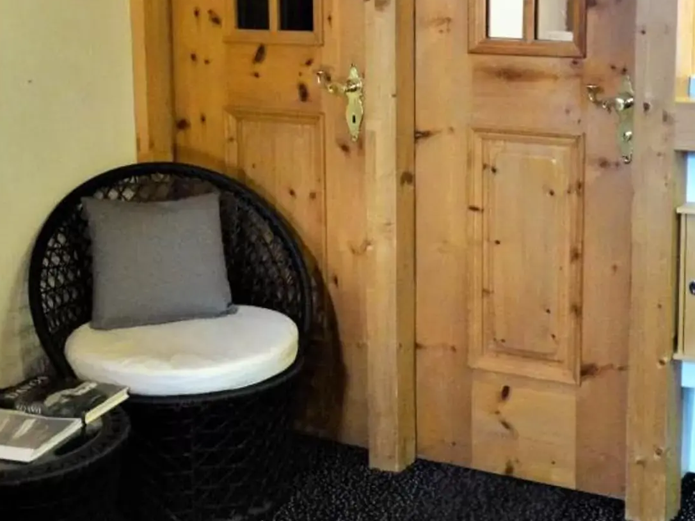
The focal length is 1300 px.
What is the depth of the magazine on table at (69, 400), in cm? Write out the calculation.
Endpoints: (23, 408), (129, 394)
Physical size ≈ 23.5 cm
Size in pixels = √((129 - 23)² + (408 - 394)²) = 107 px
Depth = focal length × physical size / size in pixels = 1300 × 23.5 / 107 = 285.5 cm
